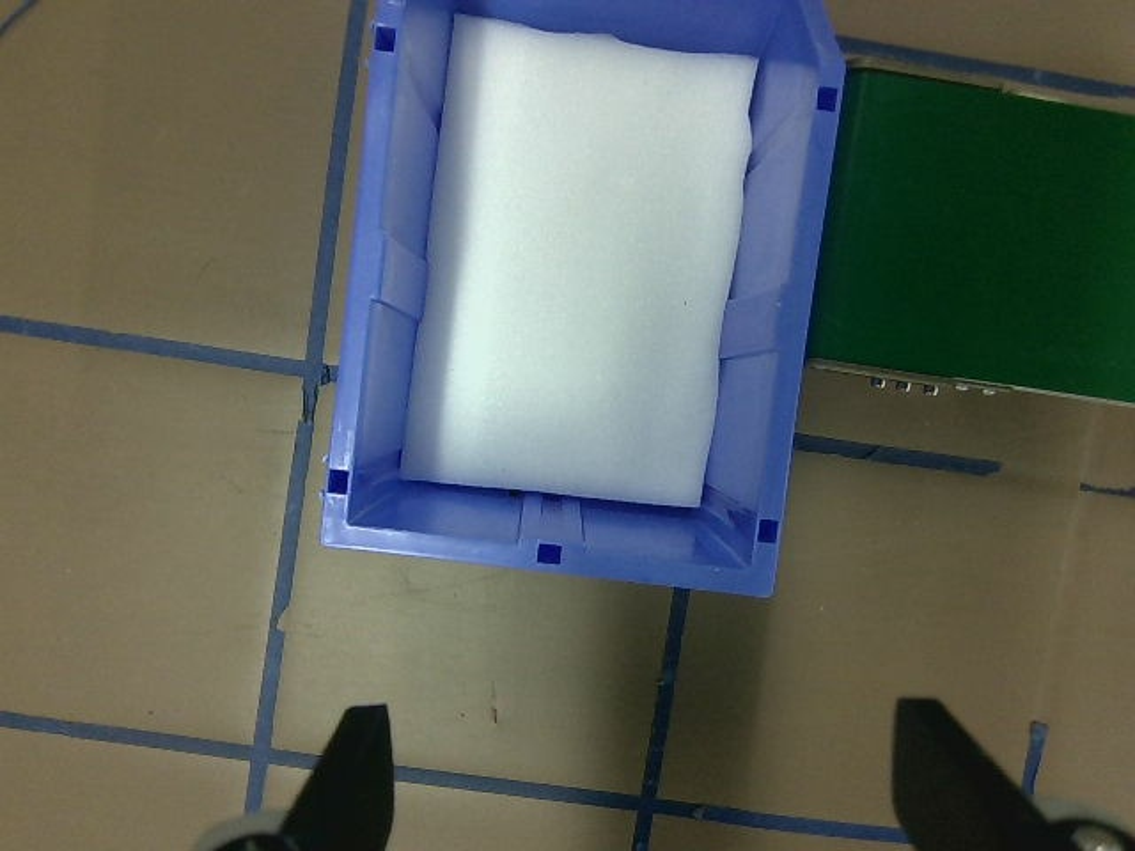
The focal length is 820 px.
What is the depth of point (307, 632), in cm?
49.1
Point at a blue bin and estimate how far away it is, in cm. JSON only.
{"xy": [719, 545], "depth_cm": 39.9}
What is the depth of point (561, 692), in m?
0.50
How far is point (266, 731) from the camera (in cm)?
49.3
